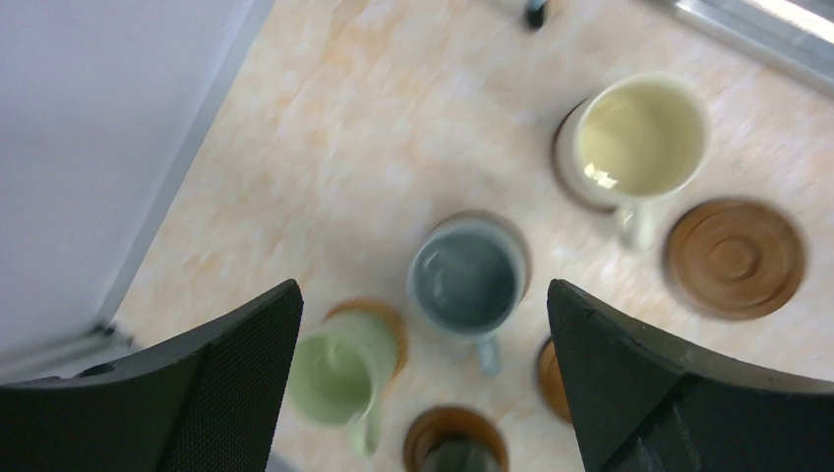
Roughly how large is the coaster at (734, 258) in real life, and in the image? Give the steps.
Physical size ≈ 10.4 cm
Opposite edges: (712, 314), (757, 202)
Apparent size = √((757 − 712)² + (314 − 202)²) = 121 px
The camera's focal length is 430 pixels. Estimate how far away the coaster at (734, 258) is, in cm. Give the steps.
Distance = focal length × physical size ÷ apparent size = 430 × 10.4 ÷ 121 = 37.0 cm
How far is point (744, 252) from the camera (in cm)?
36.6
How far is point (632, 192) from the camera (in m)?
0.353
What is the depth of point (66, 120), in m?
0.365
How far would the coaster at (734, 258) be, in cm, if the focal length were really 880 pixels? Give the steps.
Distance = focal length × physical size ÷ apparent size = 880 × 10.4 ÷ 121 = 75.6 cm
